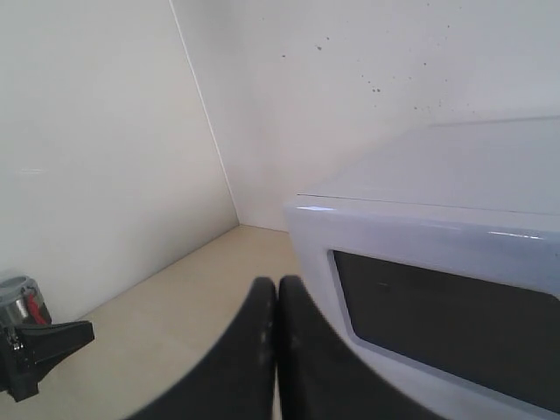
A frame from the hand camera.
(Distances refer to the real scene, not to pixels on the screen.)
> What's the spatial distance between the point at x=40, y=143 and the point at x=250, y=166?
I get 44.8 centimeters.
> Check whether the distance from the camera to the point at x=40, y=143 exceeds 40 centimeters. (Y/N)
Y
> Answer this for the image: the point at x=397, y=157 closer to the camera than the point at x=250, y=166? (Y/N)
Y
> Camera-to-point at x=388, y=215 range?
That's 41.0 centimeters.
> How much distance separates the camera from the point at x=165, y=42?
I'd estimate 101.5 centimeters.
